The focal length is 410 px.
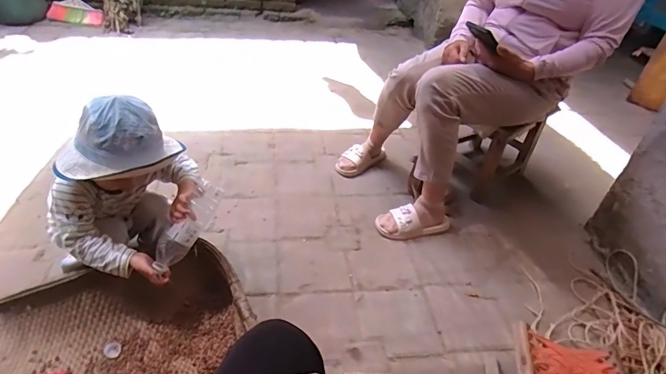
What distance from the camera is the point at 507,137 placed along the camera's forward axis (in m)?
1.41

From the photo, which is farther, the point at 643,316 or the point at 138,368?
the point at 643,316

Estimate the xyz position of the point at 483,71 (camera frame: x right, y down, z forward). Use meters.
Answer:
(0.439, -0.337, 1.194)

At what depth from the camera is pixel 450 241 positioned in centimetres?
138.1

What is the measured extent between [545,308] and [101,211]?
3.969 ft

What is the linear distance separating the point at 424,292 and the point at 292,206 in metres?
0.53

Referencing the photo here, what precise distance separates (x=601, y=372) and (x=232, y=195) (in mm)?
1117

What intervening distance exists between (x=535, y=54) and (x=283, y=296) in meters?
1.02

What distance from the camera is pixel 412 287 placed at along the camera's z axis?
118.3 centimetres

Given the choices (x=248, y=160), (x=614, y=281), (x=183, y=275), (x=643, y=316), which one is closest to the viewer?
(x=183, y=275)

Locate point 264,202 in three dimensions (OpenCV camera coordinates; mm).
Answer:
(-236, 53, 1415)

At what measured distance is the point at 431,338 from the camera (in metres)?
1.05

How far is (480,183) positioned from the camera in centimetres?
149.3

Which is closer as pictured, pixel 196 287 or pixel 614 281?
pixel 196 287

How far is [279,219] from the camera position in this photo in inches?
53.31

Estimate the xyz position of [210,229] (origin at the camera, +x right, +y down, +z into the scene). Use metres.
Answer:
(-0.392, 0.137, 1.308)

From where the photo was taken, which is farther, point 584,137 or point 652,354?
point 584,137

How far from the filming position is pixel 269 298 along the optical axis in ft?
3.63

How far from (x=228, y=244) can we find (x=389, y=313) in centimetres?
52.4

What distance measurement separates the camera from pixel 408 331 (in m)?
1.06

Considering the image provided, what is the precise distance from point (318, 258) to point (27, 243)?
0.90 meters

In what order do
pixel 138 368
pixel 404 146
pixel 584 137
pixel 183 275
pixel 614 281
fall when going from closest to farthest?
1. pixel 138 368
2. pixel 183 275
3. pixel 614 281
4. pixel 404 146
5. pixel 584 137

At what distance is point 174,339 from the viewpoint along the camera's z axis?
969 millimetres
